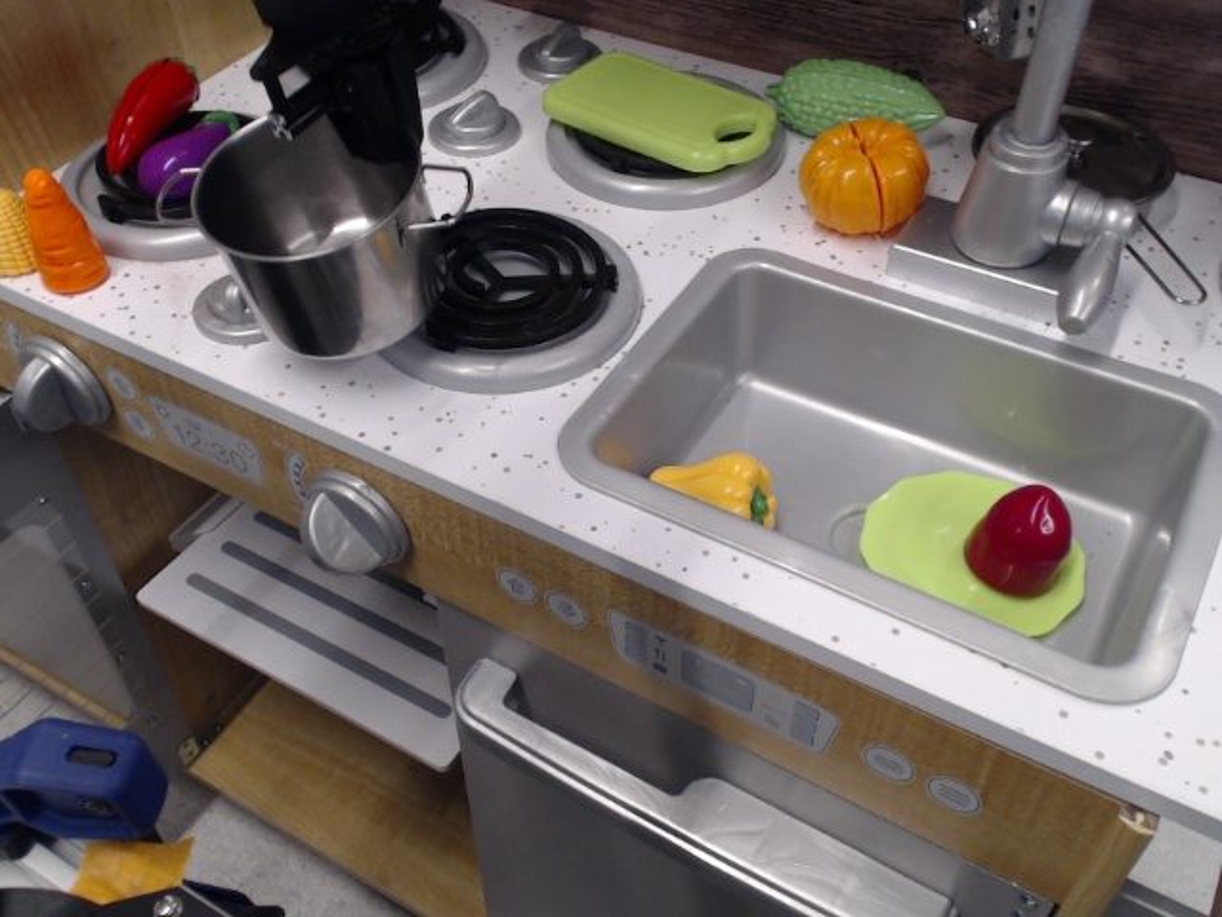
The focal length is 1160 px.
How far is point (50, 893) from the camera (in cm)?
25.8
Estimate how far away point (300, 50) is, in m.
0.456
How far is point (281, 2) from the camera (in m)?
0.463
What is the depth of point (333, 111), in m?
0.474
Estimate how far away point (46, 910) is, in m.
0.255
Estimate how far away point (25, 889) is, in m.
0.259
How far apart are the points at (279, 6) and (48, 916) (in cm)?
35.2
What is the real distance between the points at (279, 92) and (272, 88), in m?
0.003
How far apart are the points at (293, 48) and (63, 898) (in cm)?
32.8
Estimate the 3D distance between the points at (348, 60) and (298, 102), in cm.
3.5
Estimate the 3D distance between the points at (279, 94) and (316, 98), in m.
0.017
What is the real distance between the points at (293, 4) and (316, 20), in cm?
1.1
